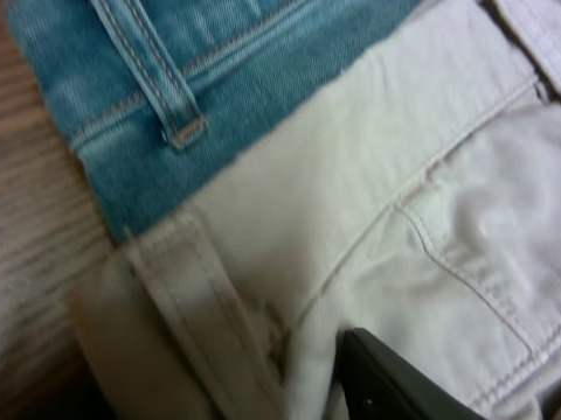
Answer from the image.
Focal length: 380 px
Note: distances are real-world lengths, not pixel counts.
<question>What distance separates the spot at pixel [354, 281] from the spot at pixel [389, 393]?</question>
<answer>My estimate is 3.6 cm.</answer>
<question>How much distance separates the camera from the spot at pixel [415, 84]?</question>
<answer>Roughly 12.2 cm from the viewpoint.</answer>
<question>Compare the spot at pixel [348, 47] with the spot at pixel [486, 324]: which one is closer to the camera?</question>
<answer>The spot at pixel [486, 324] is in front.</answer>
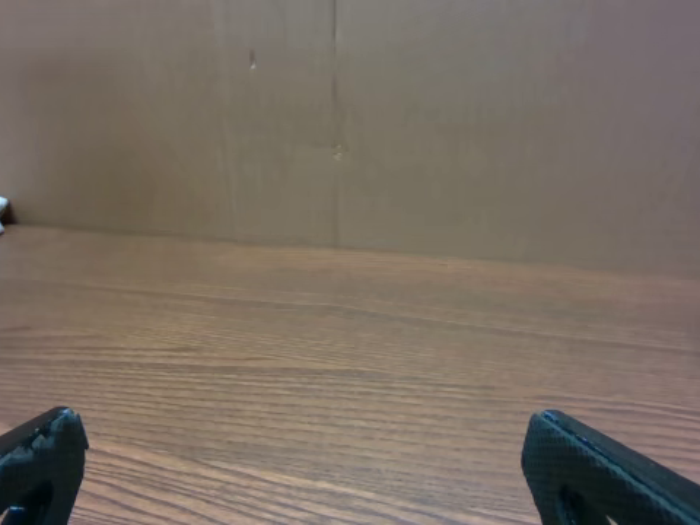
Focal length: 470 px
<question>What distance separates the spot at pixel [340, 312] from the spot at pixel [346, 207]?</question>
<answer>My estimate is 17.8 cm.</answer>
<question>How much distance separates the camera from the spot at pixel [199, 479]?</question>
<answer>Roughly 30.2 cm from the viewpoint.</answer>
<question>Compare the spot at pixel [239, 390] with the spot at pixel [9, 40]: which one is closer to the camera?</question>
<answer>The spot at pixel [239, 390] is in front.</answer>
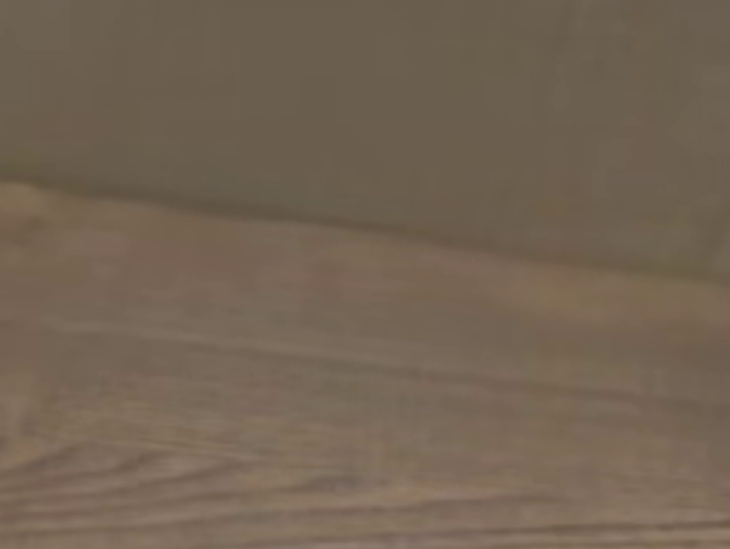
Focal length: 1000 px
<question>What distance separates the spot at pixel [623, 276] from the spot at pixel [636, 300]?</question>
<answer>My estimate is 3.6 cm.</answer>
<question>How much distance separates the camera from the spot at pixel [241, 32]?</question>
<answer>Roughly 57.9 cm from the viewpoint.</answer>
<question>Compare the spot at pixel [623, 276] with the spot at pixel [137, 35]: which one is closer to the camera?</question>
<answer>The spot at pixel [137, 35] is in front.</answer>
